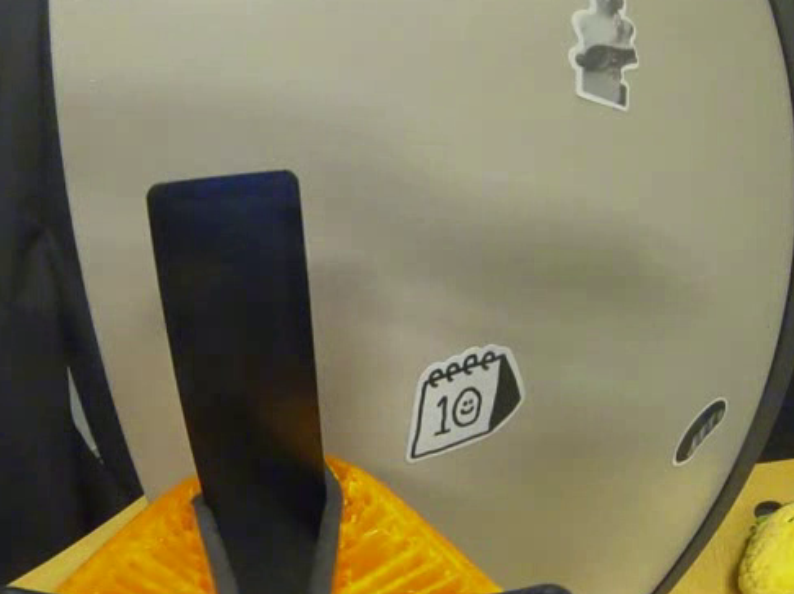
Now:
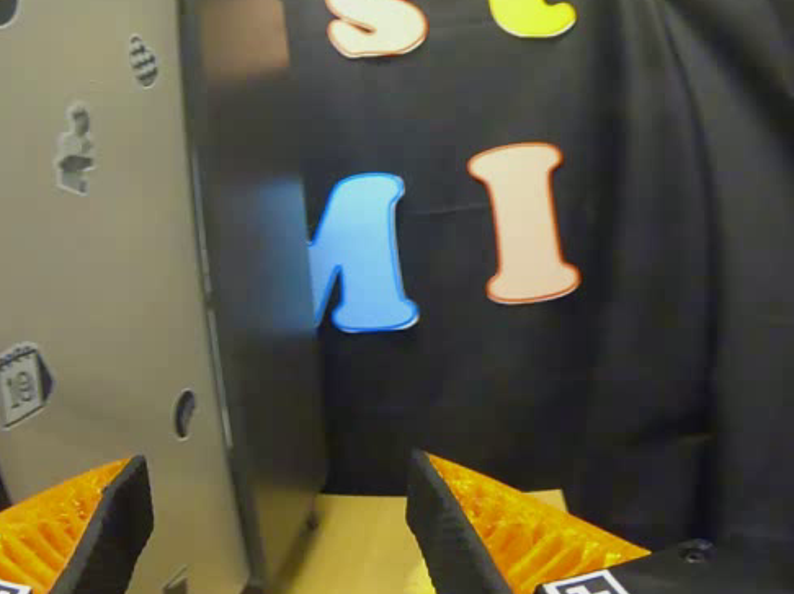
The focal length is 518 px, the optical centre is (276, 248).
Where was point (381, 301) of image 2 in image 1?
hidden
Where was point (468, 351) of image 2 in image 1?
hidden
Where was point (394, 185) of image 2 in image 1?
hidden
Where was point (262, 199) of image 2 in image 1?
hidden
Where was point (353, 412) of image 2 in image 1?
hidden
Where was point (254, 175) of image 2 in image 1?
hidden
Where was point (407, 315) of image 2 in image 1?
hidden
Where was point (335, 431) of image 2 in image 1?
hidden
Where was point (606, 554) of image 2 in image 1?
on the gripper
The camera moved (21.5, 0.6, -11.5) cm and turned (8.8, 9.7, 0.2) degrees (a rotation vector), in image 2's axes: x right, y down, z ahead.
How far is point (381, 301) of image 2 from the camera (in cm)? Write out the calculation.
Match in image 1: hidden, so can't triangulate
Depth ~ 87.6 cm
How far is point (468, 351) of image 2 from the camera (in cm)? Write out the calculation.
Match in image 1: hidden, so can't triangulate
Depth ~ 83.4 cm
